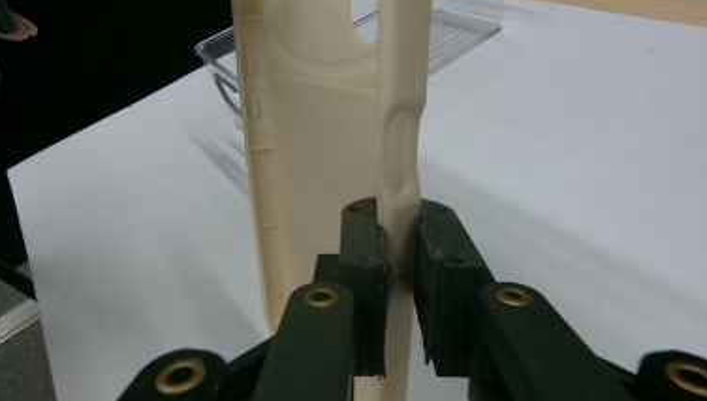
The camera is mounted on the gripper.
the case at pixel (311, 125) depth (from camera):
10.2 cm
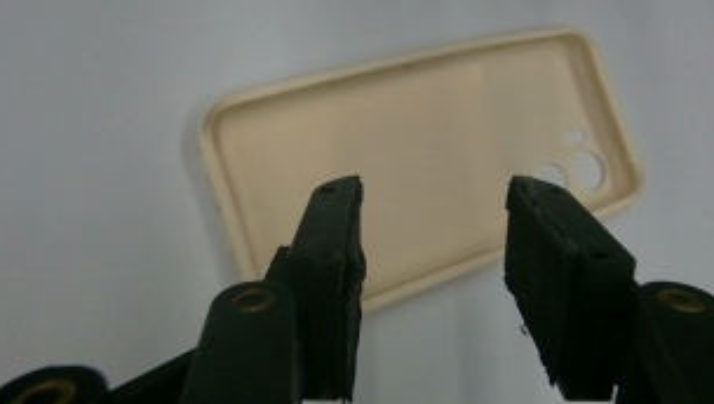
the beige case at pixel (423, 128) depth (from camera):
19.5 cm
